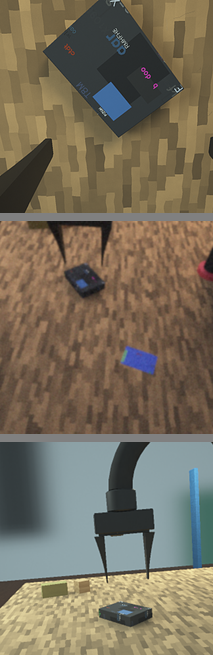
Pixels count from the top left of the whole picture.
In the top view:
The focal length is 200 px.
Under 10 cm from the camera, the box seen at <113, 65>? Write 1 for yes and 0 for no.
0
Are the camera and the spot at pixel <208, 189> more than 49 cm apart? Write 1 for yes and 0 for no.
0
Looking at this photo, what's the depth of the spot at pixel <197, 44> in centimeters?
20.7
The spot at pixel <34, 118>: how much farther than the spot at pixel <26, 0> in centimeters?
3.6
Estimate, in the real 3D scene, the distance from the spot at pixel <34, 118> to the box seen at <113, 65>. Give it in centimeters.
11.7
